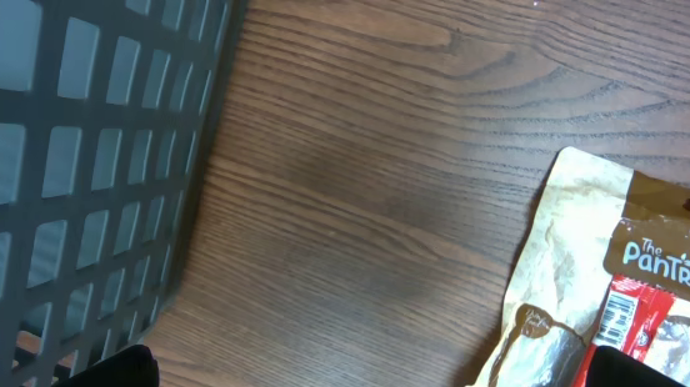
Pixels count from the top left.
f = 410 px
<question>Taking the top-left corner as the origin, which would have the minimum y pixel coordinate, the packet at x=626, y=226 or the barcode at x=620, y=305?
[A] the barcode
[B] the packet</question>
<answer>[B]</answer>
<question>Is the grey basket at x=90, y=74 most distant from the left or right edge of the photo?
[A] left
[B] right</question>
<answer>[B]</answer>
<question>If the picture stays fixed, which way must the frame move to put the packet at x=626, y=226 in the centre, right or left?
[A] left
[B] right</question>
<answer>[B]</answer>
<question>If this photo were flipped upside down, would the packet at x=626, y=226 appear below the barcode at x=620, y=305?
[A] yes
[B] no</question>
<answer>[A]</answer>
